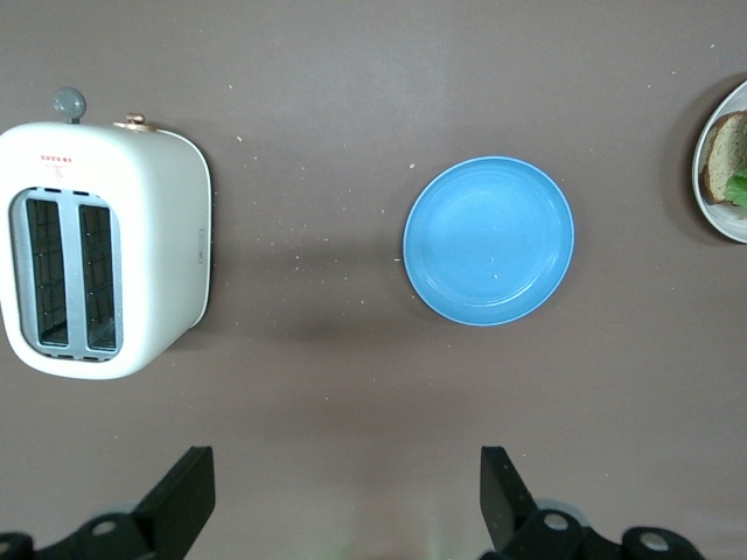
relative position of the blue plate at (489, 239) wrt fingertips in gripper coords
[A] right 14 centimeters, then up 8 centimeters, then forward 38 centimeters [B] left 14 centimeters, then down 8 centimeters, then forward 38 centimeters [C] left 14 centimeters, then up 8 centimeters, then forward 38 centimeters [D] right 14 centimeters, then down 8 centimeters, then forward 38 centimeters
Answer: [A] right 14 centimeters, then up 8 centimeters, then forward 38 centimeters
Could you tell me how far to the left or right the white toaster at (100, 232) is from the fingers?
[A] left 24 centimeters [B] right 24 centimeters
Answer: [A] left 24 centimeters
How far must the jaws travel forward to reach the level of the white toaster at (100, 232)?
[A] 41 centimeters [B] 25 centimeters
Answer: [B] 25 centimeters
